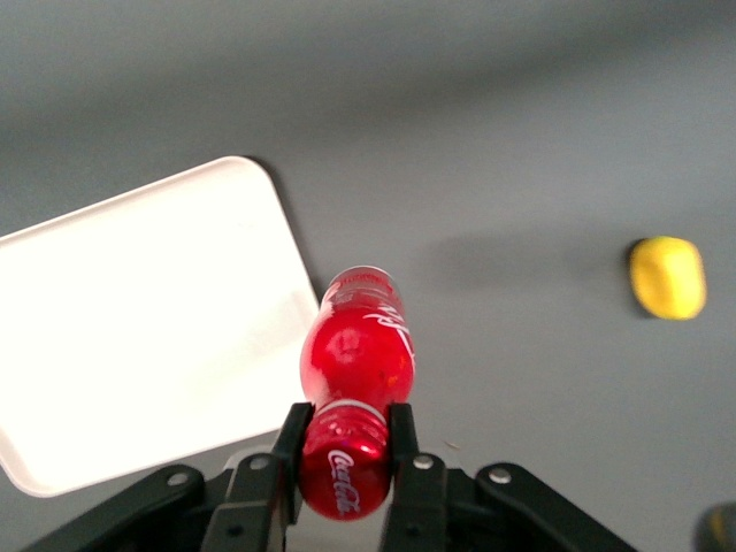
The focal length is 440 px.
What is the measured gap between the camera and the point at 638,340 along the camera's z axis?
44.1 cm

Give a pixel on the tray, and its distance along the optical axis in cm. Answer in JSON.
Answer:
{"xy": [138, 321], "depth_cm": 42.4}

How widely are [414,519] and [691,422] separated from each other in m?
0.517

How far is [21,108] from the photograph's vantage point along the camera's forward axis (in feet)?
1.239

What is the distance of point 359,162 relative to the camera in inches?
15.51

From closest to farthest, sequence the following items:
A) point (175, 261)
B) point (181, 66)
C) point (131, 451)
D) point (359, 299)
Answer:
point (359, 299), point (181, 66), point (175, 261), point (131, 451)

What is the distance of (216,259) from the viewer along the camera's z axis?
411 mm

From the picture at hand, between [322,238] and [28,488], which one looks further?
[28,488]

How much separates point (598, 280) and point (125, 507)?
1.405ft

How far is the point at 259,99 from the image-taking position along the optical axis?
1.246 feet

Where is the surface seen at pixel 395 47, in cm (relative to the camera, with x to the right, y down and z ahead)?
(1.8, -19.3, 37.1)

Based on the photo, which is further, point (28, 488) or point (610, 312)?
point (28, 488)

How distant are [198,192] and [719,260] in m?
0.493

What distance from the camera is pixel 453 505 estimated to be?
9.9 centimetres

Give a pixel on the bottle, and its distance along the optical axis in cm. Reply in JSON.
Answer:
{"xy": [357, 363], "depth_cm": 15.7}

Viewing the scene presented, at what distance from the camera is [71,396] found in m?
0.443

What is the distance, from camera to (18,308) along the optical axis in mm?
420

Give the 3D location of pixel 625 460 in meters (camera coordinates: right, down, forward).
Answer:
(0.272, 0.199, 0.475)

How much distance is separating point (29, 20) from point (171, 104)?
12.6cm
